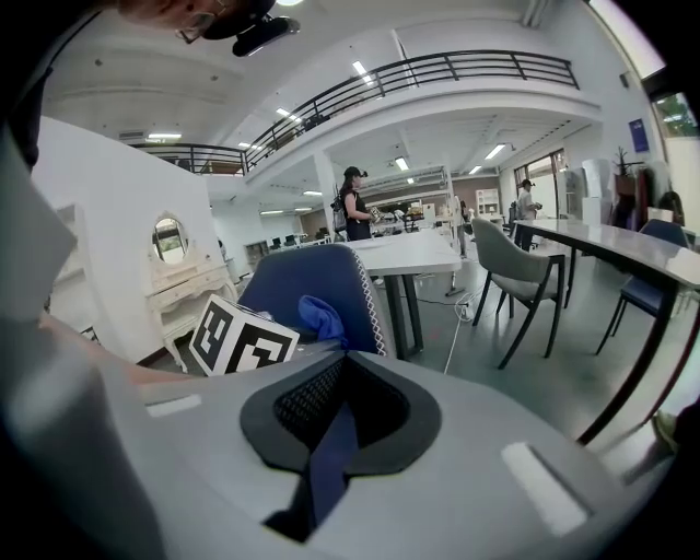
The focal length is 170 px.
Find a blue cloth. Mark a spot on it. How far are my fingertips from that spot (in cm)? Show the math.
Where the fingertips would meet: at (338, 354), depth ≈ 10.7 cm
Blue cloth: at (317, 314), depth ≈ 26.4 cm
Forward = object depth - fingertip depth = 26.4 - 10.7 = 15.7 cm
Right of the fingertips ≈ -4.3 cm
Down from the fingertips ≈ 0.9 cm
Total distance = √(forward² + right² + down²) = √(15.7² + (-4.3)² + 0.9²) = 16.3 cm
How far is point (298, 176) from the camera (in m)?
4.139
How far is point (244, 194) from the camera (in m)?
3.747
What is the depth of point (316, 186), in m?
5.255
